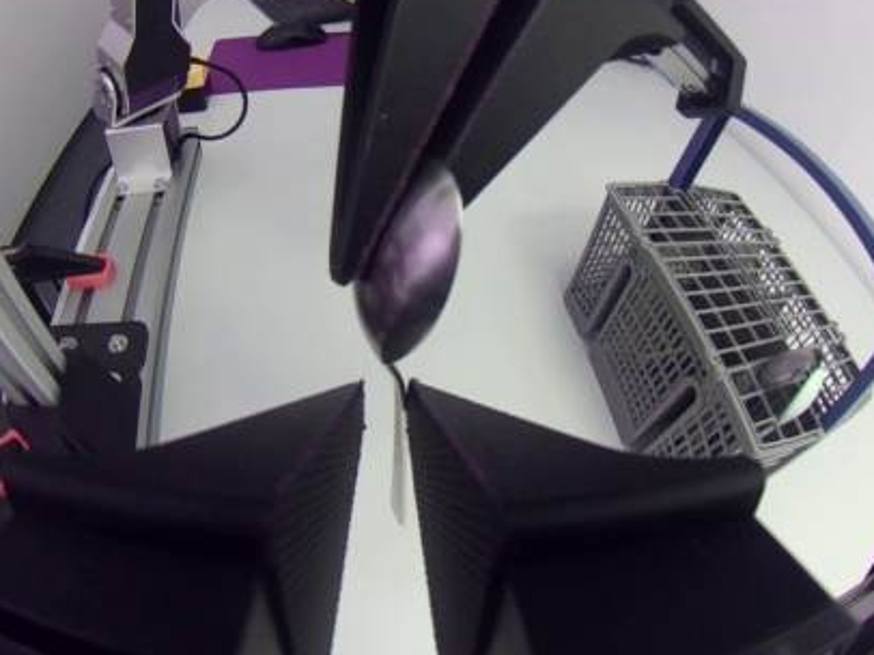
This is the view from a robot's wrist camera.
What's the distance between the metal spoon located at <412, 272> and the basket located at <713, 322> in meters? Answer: 0.250 meters.
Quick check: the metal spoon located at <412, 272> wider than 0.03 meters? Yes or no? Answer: No.
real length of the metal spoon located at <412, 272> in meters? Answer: 0.031 meters.
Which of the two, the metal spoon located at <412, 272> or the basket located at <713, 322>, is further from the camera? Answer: The basket.
